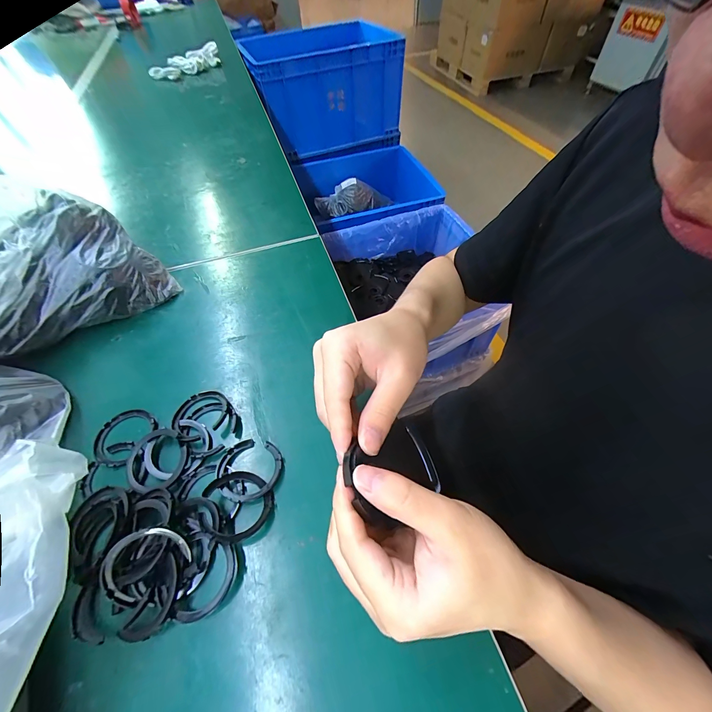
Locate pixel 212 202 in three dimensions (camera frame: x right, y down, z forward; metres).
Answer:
(-0.225, -0.241, 0.483)

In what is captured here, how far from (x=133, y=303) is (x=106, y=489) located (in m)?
0.202

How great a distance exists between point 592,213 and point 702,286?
8.6 cm

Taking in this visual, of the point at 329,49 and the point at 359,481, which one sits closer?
the point at 359,481

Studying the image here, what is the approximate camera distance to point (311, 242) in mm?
426

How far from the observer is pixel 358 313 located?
2.800ft

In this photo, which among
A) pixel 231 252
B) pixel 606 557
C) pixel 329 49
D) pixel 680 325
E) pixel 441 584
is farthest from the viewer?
pixel 329 49

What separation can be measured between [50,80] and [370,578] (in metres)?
2.584

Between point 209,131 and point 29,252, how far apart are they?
18.83 inches

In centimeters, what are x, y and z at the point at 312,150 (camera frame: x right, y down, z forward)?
(-16.4, -78.1, 116.6)

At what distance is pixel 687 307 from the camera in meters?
0.168

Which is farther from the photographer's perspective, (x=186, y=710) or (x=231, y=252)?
(x=231, y=252)

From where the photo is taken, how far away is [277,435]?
0.270m

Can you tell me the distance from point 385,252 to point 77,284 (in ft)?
2.741

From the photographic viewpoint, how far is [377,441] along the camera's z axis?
0.190 meters

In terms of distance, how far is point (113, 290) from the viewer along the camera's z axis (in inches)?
12.72

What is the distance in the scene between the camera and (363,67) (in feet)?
3.442

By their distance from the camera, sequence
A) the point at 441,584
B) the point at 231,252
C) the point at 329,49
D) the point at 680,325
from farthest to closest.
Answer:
the point at 329,49, the point at 231,252, the point at 680,325, the point at 441,584

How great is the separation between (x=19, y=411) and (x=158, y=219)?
0.318 metres

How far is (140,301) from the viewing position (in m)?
0.347

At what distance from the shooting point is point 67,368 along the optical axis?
312mm

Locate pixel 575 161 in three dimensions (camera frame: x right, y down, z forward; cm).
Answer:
(16.8, -14.8, 23.5)
